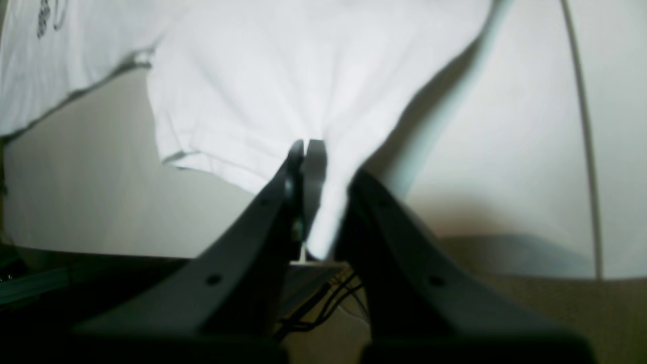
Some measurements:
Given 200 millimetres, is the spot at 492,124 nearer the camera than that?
yep
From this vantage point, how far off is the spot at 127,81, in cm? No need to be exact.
Roughly 21 centimetres from the viewpoint.
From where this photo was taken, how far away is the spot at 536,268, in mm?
101 millimetres or so.
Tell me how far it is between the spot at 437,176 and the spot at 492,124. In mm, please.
About 27 millimetres.
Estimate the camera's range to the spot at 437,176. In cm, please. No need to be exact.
It's 11 centimetres away.
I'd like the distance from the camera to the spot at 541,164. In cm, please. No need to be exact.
Looks like 10 centimetres.
